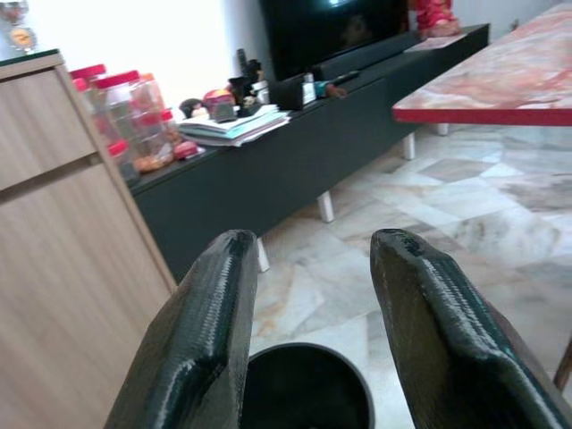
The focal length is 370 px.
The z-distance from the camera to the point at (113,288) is 78.4 cm.
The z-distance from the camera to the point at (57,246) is 69.2 cm.
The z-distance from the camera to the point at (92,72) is 101.1 cm.
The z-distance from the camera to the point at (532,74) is 47.7 cm.
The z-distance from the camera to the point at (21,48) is 102.3 cm.
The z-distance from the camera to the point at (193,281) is 7.0 cm.
